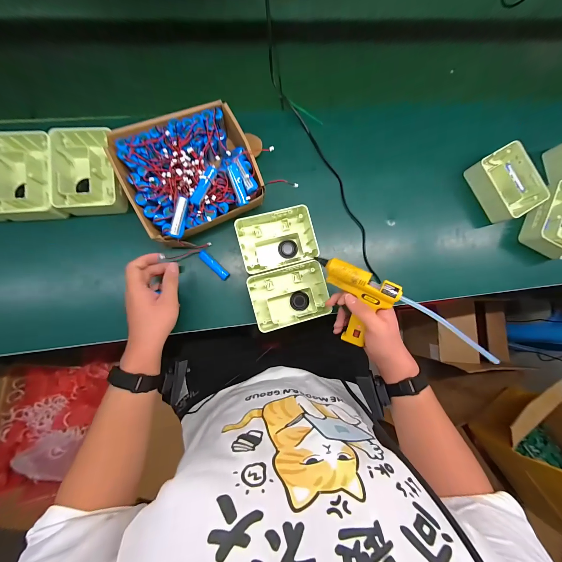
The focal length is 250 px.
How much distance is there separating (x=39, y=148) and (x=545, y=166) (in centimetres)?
105.3

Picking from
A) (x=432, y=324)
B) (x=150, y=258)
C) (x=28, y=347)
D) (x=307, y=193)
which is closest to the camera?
(x=150, y=258)

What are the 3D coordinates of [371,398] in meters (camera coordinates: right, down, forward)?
(0.149, 0.193, 0.409)

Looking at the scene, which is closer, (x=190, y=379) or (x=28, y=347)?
(x=190, y=379)

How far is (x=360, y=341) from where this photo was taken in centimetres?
41.5

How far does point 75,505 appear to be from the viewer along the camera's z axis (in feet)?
1.030

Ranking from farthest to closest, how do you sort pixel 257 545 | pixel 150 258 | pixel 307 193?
pixel 307 193, pixel 150 258, pixel 257 545

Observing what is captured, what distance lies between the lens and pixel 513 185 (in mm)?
528

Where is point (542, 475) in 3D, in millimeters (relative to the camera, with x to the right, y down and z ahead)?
(692, 516, 660)

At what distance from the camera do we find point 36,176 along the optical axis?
0.456 meters

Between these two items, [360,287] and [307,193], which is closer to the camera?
[360,287]

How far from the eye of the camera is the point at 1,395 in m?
0.766

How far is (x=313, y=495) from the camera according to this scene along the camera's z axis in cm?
24.2

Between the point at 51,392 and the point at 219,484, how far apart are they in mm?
849

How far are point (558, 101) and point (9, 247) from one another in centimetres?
139.2

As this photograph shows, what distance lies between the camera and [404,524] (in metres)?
0.218

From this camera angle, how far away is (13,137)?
17.52 inches

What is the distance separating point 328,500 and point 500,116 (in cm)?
88.3

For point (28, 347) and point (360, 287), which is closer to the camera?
point (360, 287)

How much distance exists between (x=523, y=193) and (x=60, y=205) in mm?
923

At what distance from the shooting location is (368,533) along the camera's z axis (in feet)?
0.687

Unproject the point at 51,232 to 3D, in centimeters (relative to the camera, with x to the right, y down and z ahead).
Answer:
(-64.6, -13.6, 70.2)

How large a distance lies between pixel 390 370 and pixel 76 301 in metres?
0.925
